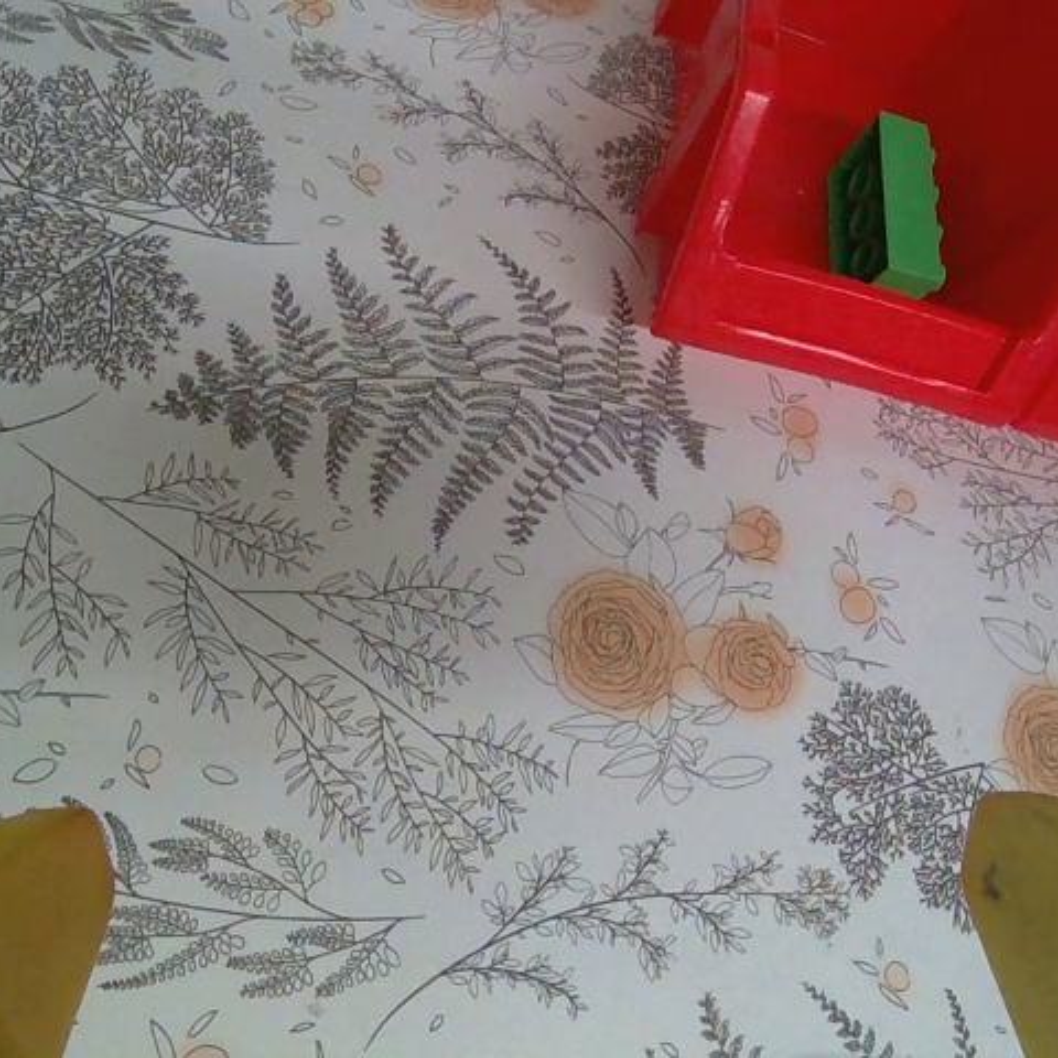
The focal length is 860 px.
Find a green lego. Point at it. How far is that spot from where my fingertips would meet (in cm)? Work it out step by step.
Where the fingertips would meet: pixel (535, 844), depth ≈ 9.4 cm
Green lego: pixel (887, 232), depth ≈ 26.7 cm
Forward = object depth - fingertip depth = 26.7 - 9.4 = 17.3 cm
Right of the fingertips ≈ 11.4 cm
Down from the fingertips ≈ -12.8 cm
Distance = √(forward² + right² + down²) = √(17.3² + 11.4² + (-12.8)²) = 24.4 cm
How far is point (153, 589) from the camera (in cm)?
21.1
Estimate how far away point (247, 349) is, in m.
0.237
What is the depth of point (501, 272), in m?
0.266
